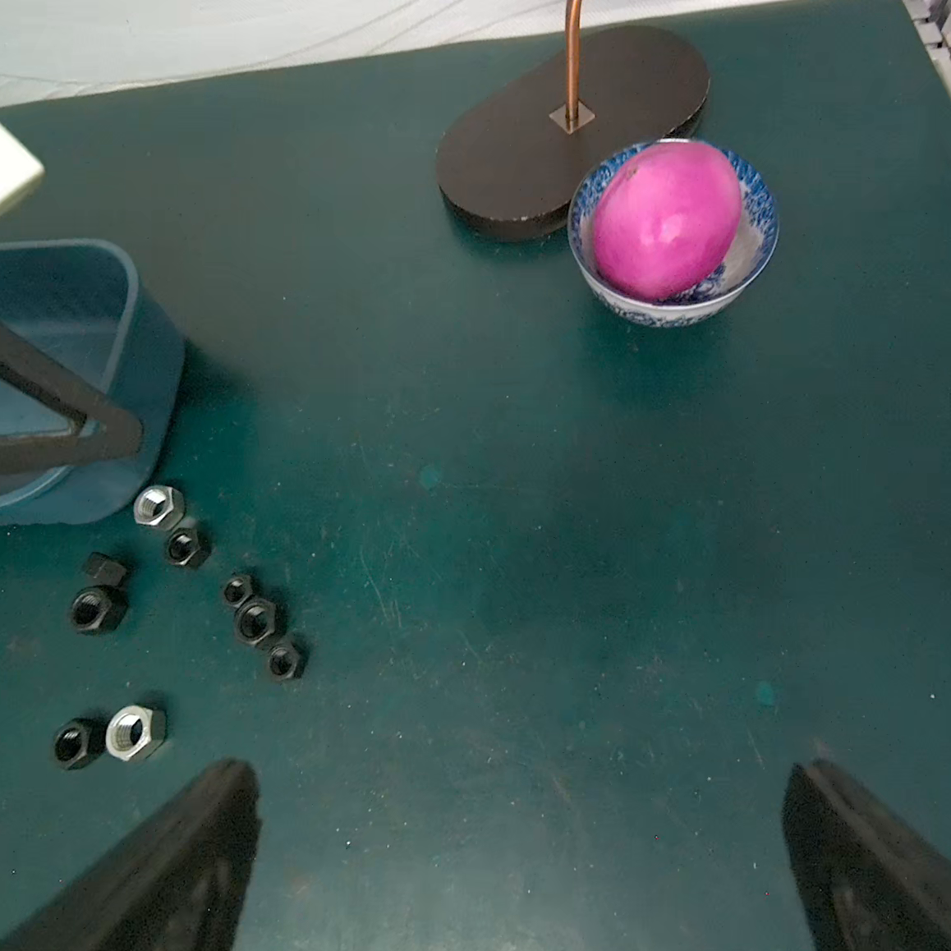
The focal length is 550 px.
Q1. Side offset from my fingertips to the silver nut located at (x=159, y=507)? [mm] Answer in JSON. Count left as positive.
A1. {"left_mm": 219}

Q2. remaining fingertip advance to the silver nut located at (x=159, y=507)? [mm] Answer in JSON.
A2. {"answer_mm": 236}

